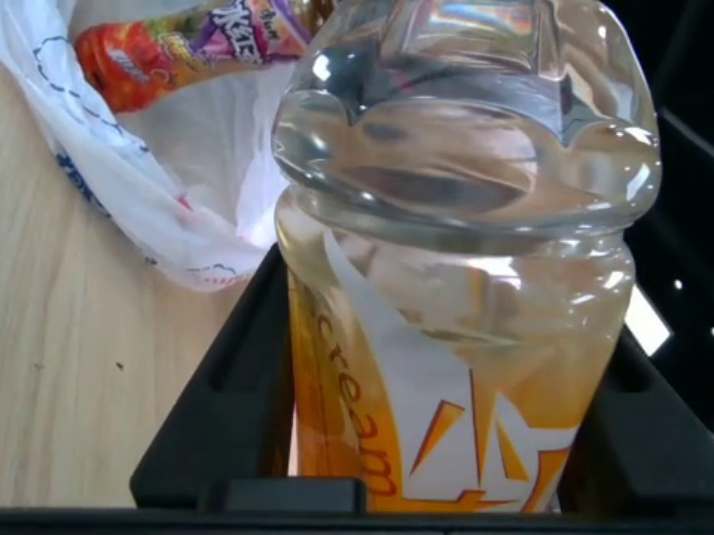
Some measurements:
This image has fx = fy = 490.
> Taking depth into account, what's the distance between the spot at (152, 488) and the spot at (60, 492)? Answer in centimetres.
17.9 cm
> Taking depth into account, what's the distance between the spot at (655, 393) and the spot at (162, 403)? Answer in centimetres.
30.4 cm
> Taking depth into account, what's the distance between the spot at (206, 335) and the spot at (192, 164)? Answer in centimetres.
18.1 cm
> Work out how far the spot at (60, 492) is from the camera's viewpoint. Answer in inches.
8.0 in
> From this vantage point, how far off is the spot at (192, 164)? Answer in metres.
0.503 m
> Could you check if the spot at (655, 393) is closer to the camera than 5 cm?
no
